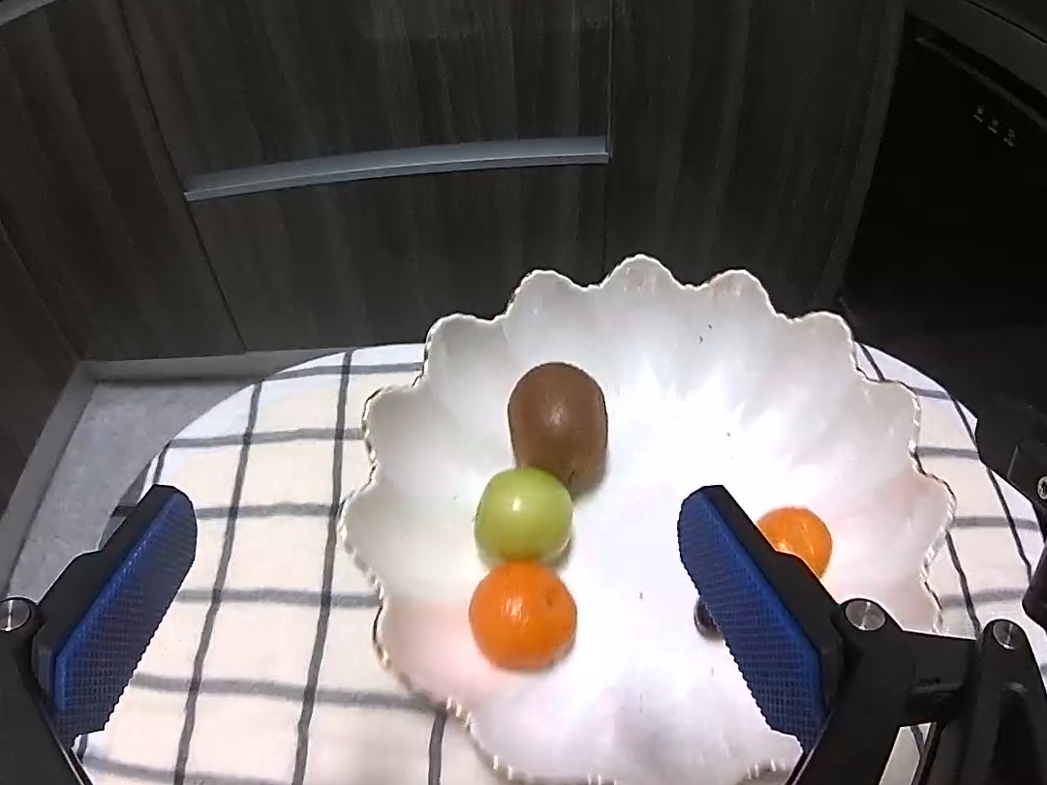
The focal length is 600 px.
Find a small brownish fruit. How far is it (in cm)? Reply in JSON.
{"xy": [559, 426], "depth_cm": 27.6}
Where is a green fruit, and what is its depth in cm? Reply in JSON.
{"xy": [527, 509], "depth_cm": 24.9}
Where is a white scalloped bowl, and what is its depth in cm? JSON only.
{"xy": [731, 391], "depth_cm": 31.9}
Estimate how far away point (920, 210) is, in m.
0.562
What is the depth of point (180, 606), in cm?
27.5
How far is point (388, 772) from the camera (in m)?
0.208
